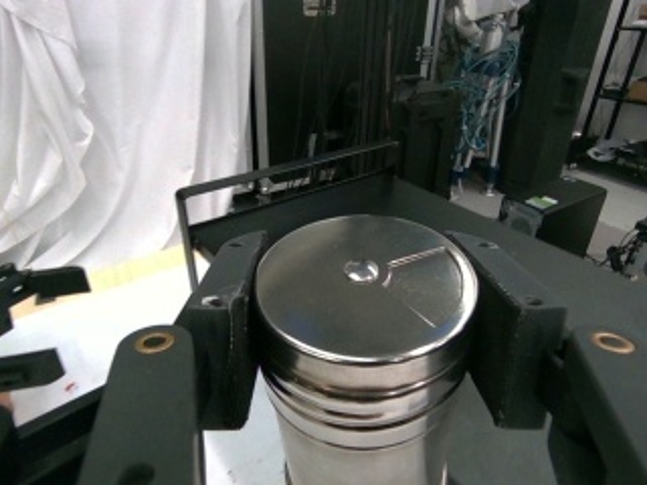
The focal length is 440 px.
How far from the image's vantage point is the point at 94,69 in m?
1.465

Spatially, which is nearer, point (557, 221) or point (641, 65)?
point (557, 221)

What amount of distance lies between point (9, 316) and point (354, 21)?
1877mm

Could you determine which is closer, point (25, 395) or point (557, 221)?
point (25, 395)

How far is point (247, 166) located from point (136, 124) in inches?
19.83

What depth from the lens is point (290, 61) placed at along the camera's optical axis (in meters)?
1.883

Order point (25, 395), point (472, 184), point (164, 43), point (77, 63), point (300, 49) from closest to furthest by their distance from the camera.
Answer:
point (25, 395), point (77, 63), point (164, 43), point (300, 49), point (472, 184)

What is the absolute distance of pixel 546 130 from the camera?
2144mm

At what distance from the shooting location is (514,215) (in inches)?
60.32

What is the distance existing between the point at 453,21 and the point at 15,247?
2.279 metres

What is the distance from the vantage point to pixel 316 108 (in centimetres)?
205.6

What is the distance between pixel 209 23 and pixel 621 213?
215.5 centimetres

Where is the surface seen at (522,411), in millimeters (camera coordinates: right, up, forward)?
(35, -30, 78)

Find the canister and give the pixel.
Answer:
[362,334]

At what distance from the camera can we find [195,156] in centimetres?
169.8

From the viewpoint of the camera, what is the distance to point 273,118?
1952 mm

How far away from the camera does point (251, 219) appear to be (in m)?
0.342

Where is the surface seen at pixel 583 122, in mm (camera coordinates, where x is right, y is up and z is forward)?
(1673, 776, 2844)
